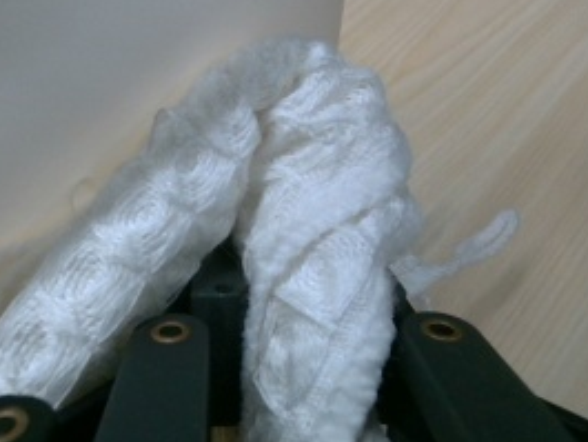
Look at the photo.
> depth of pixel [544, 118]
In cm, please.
Approximately 21.6 centimetres.
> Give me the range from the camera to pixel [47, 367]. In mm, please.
Pixel [47, 367] sits about 68 millimetres away.
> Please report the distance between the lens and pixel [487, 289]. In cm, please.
Roughly 17.4 centimetres.
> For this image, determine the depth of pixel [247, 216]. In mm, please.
83 millimetres, roughly.
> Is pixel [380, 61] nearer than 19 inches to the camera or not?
yes
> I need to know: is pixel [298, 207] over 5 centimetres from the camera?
yes
